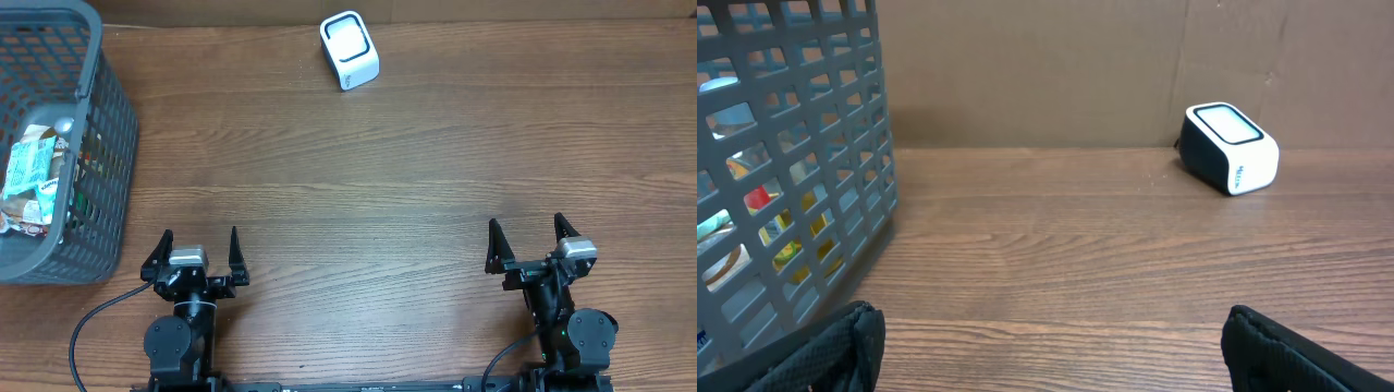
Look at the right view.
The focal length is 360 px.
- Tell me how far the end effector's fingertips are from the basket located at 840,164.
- About 24.9 cm.
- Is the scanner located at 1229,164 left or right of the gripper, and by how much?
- Right by 23.0 cm.
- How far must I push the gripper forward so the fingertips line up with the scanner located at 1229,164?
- About 34.5 cm.
